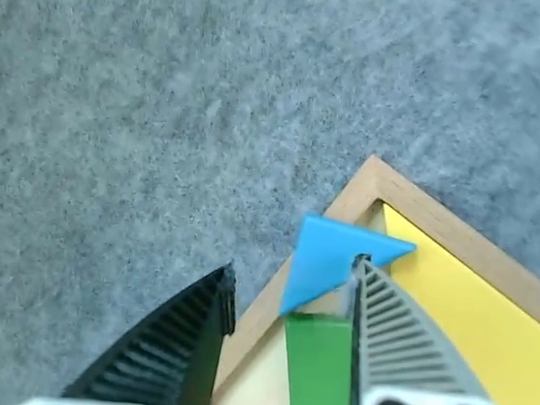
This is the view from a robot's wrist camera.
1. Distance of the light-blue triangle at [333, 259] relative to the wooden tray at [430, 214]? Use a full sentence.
The actual distance between the wooden tray at [430, 214] and the light-blue triangle at [333, 259] is close to 3 centimeters.
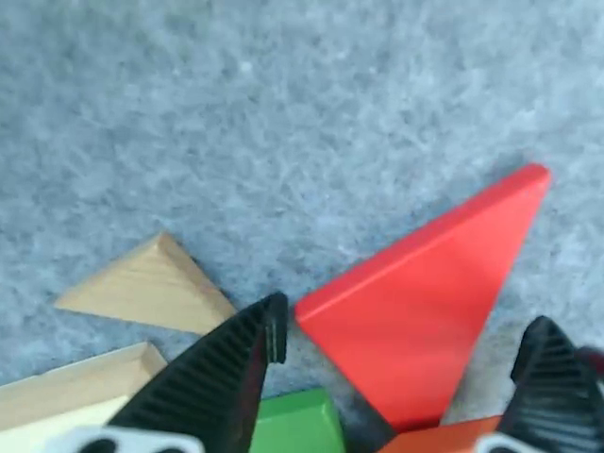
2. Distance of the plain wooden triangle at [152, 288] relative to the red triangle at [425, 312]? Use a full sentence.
The actual distance between the red triangle at [425, 312] and the plain wooden triangle at [152, 288] is close to 7 centimeters.
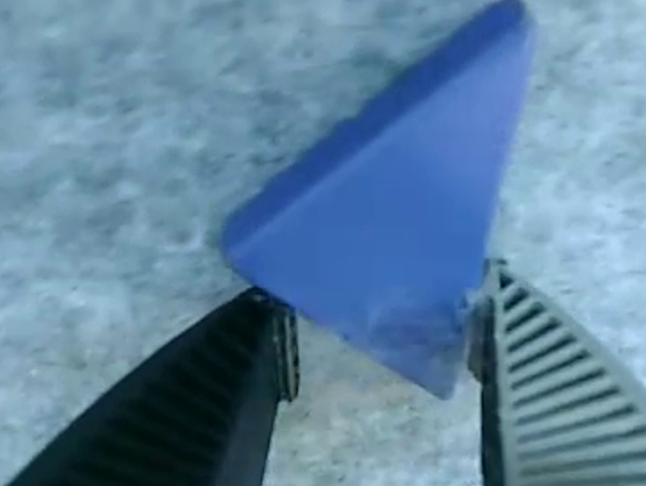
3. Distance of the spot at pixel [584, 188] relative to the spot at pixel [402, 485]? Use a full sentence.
The actual distance between the spot at pixel [402, 485] and the spot at pixel [584, 188] is close to 7 centimeters.
